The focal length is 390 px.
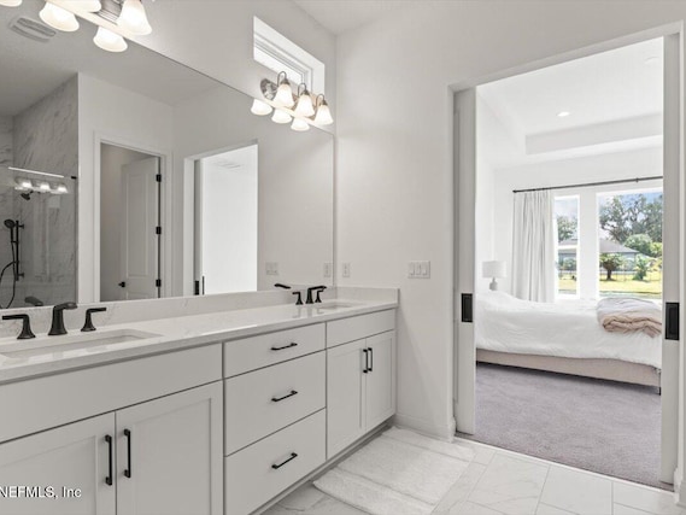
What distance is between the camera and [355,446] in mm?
2354

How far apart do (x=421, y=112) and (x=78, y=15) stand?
1.90 meters

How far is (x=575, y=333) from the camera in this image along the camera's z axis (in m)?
3.80

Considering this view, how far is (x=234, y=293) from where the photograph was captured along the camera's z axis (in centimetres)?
230

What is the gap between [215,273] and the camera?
220cm

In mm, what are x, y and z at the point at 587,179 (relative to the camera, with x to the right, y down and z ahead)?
(3679, -1182, 5993)

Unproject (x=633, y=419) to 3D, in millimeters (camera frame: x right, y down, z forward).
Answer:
(2096, 1167, 2884)

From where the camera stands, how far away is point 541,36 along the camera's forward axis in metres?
2.18

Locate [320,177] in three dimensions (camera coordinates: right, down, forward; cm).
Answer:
(-17, -59, 290)

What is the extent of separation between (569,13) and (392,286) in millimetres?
1822

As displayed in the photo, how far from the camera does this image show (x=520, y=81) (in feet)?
12.4

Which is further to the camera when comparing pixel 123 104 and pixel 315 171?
pixel 315 171

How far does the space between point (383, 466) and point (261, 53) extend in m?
2.68

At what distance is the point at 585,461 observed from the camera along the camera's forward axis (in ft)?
7.43

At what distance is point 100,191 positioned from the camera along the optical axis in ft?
5.47

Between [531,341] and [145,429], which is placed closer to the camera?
[145,429]

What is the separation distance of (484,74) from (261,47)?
145 centimetres

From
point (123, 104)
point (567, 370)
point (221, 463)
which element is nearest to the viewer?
point (221, 463)

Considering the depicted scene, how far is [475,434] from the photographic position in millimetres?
2581

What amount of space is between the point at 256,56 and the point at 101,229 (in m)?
1.59

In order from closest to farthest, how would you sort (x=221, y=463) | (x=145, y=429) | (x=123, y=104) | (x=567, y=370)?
(x=145, y=429) → (x=221, y=463) → (x=123, y=104) → (x=567, y=370)

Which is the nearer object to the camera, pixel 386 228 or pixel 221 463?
pixel 221 463

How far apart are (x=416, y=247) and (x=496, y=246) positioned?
14.7 ft
